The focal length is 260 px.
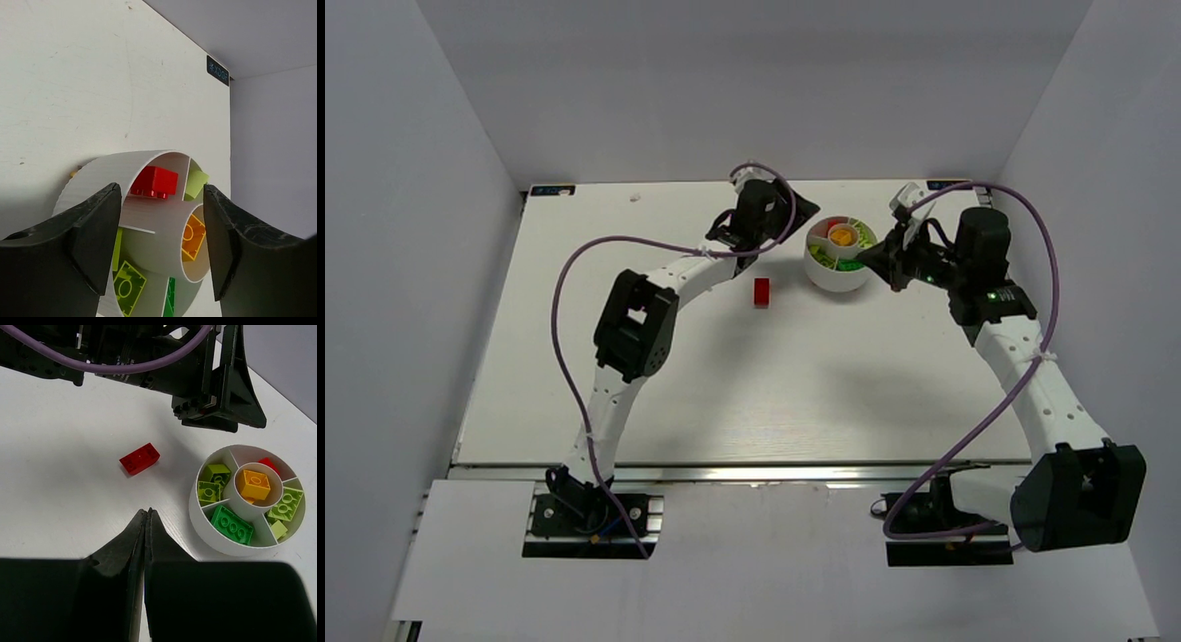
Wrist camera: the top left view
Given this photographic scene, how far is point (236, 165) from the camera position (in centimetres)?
61.8

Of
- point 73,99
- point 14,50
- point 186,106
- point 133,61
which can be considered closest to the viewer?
point 14,50

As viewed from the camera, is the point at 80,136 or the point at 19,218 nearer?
the point at 19,218

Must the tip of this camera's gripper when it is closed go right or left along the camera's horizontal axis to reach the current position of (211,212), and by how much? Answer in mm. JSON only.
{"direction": "right", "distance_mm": 21}

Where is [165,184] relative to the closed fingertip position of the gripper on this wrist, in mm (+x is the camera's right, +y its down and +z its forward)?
(4, 3, 63)

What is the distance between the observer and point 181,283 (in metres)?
0.260

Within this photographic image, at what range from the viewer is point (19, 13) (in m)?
0.214

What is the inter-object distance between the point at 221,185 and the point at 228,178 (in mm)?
40

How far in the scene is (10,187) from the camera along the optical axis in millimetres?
206

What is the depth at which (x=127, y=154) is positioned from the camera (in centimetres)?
22.1

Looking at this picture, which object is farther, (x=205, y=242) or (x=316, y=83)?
(x=316, y=83)

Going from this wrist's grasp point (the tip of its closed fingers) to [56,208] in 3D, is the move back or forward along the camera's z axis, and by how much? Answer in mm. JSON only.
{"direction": "forward", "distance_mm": 63}

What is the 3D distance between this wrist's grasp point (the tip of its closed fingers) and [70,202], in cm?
8.8

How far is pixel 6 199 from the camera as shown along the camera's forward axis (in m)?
0.203

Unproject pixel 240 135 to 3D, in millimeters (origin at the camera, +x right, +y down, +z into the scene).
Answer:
(199, -56, 617)

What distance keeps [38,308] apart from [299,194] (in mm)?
578

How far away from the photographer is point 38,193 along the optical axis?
223mm

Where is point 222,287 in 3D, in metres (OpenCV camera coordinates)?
(0.022, 0.045, 0.087)

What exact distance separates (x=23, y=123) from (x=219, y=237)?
0.617 feet

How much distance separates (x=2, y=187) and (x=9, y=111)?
0.192 ft

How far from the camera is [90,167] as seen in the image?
22.1 centimetres

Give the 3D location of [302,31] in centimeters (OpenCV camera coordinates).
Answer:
(23.5, -20.7, 40.8)

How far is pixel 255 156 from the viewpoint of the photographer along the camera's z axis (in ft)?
1.949

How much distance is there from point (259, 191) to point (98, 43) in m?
0.470

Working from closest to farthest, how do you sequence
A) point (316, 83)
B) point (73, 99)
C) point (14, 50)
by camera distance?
point (14, 50) → point (73, 99) → point (316, 83)

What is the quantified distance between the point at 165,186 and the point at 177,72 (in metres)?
0.248

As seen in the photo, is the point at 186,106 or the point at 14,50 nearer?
the point at 14,50
